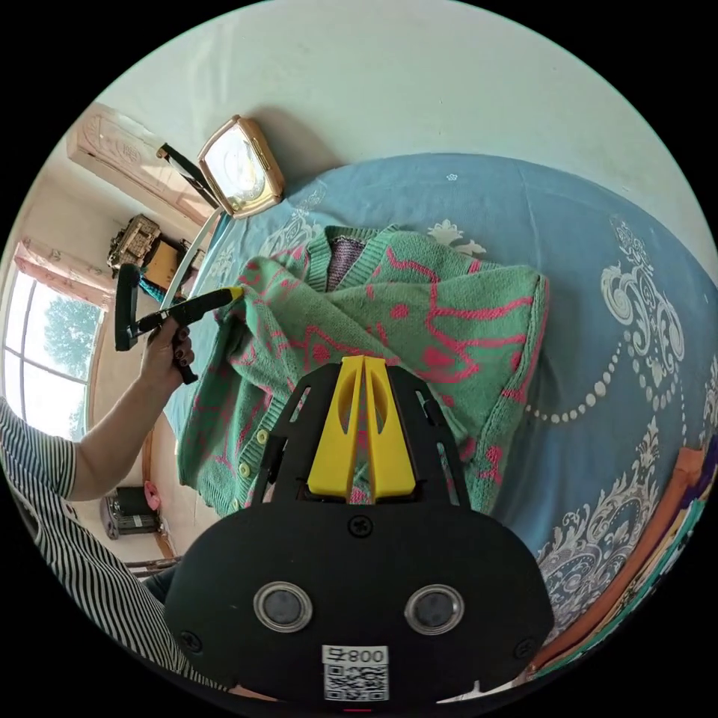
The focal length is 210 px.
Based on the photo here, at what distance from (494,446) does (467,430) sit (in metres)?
0.030

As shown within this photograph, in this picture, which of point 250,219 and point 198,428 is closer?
point 198,428

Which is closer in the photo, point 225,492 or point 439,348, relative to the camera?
point 439,348

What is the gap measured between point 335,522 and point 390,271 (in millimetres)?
275

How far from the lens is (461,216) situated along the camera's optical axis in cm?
25.2

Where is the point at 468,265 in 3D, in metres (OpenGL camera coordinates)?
(0.126, 0.117, -0.213)

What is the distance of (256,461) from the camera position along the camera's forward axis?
0.898 ft

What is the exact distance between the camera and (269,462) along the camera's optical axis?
0.066 meters

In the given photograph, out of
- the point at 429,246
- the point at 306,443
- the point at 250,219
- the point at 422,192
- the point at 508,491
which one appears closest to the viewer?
the point at 306,443

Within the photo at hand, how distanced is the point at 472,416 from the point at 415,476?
14.0 cm

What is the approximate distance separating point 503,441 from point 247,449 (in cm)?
34.0

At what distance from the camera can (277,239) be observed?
1.460ft

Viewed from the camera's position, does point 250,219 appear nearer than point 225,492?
No

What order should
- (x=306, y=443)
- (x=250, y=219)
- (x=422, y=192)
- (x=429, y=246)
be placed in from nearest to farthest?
(x=306, y=443)
(x=429, y=246)
(x=422, y=192)
(x=250, y=219)

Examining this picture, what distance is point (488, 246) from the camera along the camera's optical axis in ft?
0.748

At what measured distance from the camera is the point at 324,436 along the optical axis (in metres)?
0.074

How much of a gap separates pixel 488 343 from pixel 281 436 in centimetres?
19.9

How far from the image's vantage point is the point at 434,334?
21.9 cm

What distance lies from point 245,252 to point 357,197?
36.6 cm

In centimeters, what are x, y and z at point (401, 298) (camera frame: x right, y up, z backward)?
(4.5, 7.7, -23.3)

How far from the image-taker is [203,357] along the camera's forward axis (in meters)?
0.474

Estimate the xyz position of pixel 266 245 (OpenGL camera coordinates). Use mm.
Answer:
(-248, 308, -461)

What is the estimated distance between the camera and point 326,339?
0.853 ft
